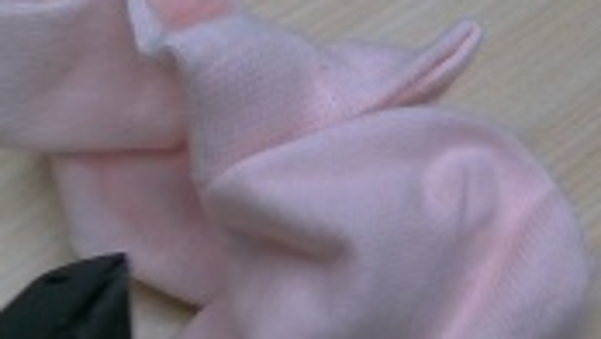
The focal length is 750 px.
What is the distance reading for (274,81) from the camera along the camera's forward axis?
4.39 inches

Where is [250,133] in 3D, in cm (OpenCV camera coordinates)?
(-0.7, -0.5, 11.2)

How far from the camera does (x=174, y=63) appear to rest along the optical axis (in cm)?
12.1

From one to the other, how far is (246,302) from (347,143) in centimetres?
2.6

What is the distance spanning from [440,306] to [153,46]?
59 mm

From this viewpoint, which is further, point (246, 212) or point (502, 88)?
point (502, 88)

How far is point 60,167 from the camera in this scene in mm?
136

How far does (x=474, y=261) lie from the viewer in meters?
0.106

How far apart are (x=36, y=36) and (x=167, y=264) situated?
1.68 inches

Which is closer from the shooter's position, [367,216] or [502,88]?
[367,216]

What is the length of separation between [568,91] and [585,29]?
0.022 meters

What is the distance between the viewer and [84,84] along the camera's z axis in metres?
0.132

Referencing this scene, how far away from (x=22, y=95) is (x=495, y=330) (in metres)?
0.088

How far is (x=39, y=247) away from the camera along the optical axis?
5.85 inches

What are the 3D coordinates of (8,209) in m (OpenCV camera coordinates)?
(-0.058, 0.008, 0.153)

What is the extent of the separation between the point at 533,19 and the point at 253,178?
0.121 meters

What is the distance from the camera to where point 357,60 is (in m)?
0.125

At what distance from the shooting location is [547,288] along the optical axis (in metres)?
0.104

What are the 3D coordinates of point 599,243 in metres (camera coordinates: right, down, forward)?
(0.063, 0.016, 0.154)

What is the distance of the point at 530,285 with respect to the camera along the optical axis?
4.10 inches
